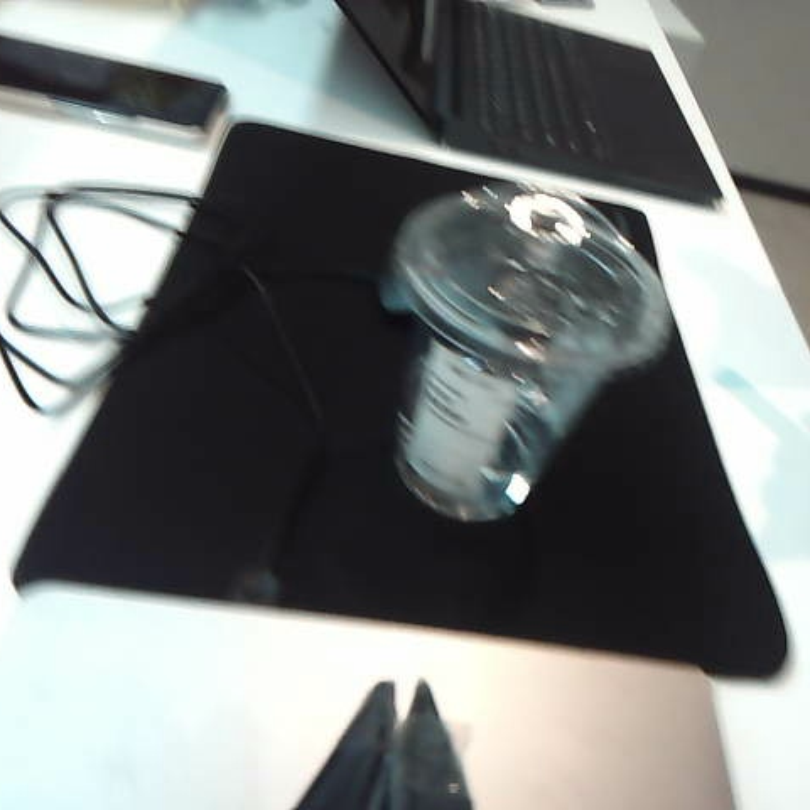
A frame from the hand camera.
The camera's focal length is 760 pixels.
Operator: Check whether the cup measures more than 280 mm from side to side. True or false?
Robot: false
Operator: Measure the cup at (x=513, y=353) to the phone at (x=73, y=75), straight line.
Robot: 389 mm
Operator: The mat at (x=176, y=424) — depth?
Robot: 304 mm
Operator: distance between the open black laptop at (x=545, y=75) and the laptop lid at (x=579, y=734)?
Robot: 566 mm
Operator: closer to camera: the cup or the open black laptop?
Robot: the cup
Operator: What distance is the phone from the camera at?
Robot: 463 mm
